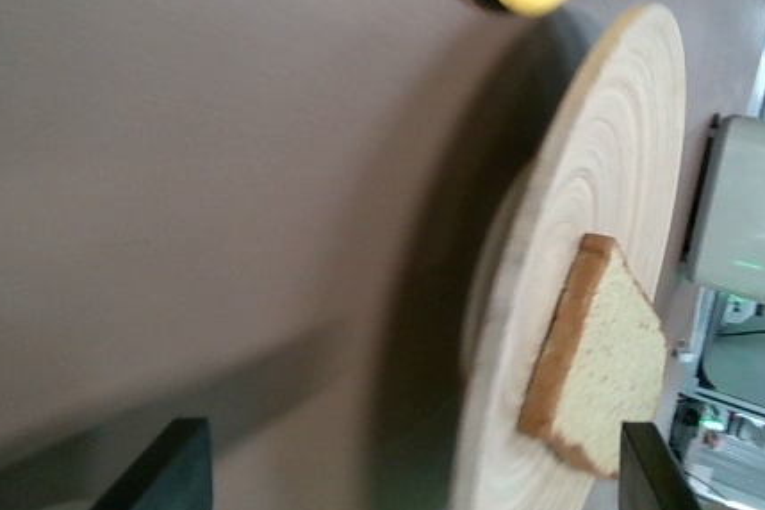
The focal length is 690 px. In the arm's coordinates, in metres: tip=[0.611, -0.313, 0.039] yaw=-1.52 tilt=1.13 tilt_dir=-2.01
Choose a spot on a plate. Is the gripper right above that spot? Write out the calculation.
Plate: at (591, 202)
Going straight down, the gripper lands at: (278, 372)
Error right in the image: about 0.161 m
Error up in the image: about -0.029 m (measured parallel to the ground, though from here the point appears above the landing spot)
Image right, in the arm's axes = (cos(yaw), sin(yaw)) = (cos(-1.52), sin(-1.52)) = (0.051, -0.999)
Image up, in the arm's axes = (-sin(yaw), cos(yaw)) = (0.999, 0.051)
Move = error right * image right + error up * image up = 0.161 * (0.051, -0.999) + (-0.029) * (0.999, 0.051) = (-0.021, -0.162) m
New position = tip + move = (0.611, -0.313) + (-0.021, -0.162) = (0.590, -0.475) m
Distance to move = sqrt((-0.021)^2 + (-0.162)^2) = 0.163 m
Lined up (within 0.02 m)? 0.163 >= 0.02, so no
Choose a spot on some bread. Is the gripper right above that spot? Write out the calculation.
Bread: at (614, 362)
Going straight down, the gripper lands at: (278, 372)
Error right in the image: about 0.159 m
Error up in the image: about -0.116 m
Image right, in the arm's axes = (cos(yaw), sin(yaw)) = (cos(-1.52), sin(-1.52)) = (0.051, -0.999)
Image up, in the arm's axes = (-sin(yaw), cos(yaw)) = (0.999, 0.051)
Move = error right * image right + error up * image up = 0.159 * (0.051, -0.999) + (-0.116) * (0.999, 0.051) = (-0.108, -0.165) m
New position = tip + move = (0.611, -0.313) + (-0.108, -0.165) = (0.503, -0.478) m
Distance to move = sqrt((-0.108)^2 + (-0.165)^2) = 0.197 m
Lined up (within 0.02 m)? 0.197 >= 0.02, so no
